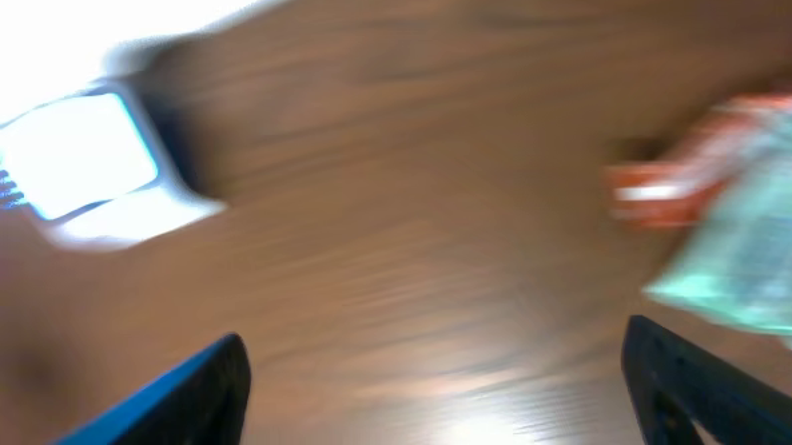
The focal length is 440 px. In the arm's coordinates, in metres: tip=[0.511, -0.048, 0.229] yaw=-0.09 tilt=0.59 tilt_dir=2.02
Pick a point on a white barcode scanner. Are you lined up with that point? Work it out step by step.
White barcode scanner: at (96, 162)
Going straight down, the gripper lands at: (529, 272)
Gap right in the image ≈ -0.339 m
Gap up in the image ≈ 0.085 m
Image right, in the arm's axes = (cos(yaw), sin(yaw)) = (cos(-0.09), sin(-0.09)) = (0.996, -0.090)
Image up, in the arm's axes = (-sin(yaw), cos(yaw)) = (0.090, 0.996)
Move = gap right × image right + gap up × image up = -0.339 × (0.996, -0.090) + 0.085 × (0.090, 0.996) = (-0.330, 0.115) m
Goal = tip + move = (0.511, -0.048) + (-0.330, 0.115) = (0.181, 0.067) m
Distance to move = √((-0.330)² + 0.115²) = 0.349 m
Lined up (within 0.02 m)? 0.349 ≥ 0.02, so no
